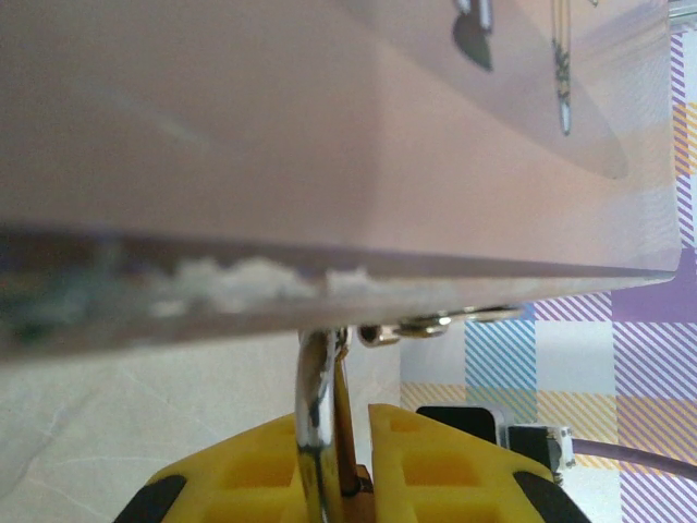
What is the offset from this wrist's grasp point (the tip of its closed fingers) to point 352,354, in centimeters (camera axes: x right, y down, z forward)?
(0.8, 4.3, 27.1)

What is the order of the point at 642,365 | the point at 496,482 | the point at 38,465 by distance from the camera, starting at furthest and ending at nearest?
1. the point at 642,365
2. the point at 38,465
3. the point at 496,482

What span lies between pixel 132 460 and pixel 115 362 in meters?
0.04

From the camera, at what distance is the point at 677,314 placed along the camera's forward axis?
498 mm

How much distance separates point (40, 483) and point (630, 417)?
591 millimetres

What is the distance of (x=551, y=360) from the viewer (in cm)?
54.0

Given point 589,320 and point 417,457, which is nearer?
point 417,457

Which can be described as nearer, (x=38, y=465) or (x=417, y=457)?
(x=417, y=457)

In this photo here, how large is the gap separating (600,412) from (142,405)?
0.55m

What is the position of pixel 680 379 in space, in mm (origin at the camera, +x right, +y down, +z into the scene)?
(393, 136, 492)

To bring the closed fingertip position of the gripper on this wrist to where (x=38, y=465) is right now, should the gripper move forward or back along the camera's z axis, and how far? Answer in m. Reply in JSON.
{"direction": "forward", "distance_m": 0.024}

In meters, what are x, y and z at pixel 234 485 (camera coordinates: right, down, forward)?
(-0.015, 0.032, 0.061)

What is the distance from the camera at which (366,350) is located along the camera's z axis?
15.86 inches

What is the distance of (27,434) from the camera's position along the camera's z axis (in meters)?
0.11

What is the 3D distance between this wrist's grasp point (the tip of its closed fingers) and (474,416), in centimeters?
12.1

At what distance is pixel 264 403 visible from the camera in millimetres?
229

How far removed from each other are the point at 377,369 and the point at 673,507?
1.255 feet

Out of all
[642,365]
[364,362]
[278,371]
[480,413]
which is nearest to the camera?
[480,413]

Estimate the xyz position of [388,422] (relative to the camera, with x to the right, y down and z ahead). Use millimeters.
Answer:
(9, 29, 79)

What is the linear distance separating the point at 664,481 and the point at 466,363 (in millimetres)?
250

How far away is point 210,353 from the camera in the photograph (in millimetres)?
188

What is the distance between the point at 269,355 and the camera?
236 millimetres

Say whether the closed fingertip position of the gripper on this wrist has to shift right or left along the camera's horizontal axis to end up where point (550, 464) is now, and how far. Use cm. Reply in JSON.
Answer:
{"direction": "right", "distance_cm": 8.8}

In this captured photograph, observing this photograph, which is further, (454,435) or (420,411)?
(420,411)

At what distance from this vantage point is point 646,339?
50.7 cm

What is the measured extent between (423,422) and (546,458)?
13.9 cm

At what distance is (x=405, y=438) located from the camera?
0.238 ft
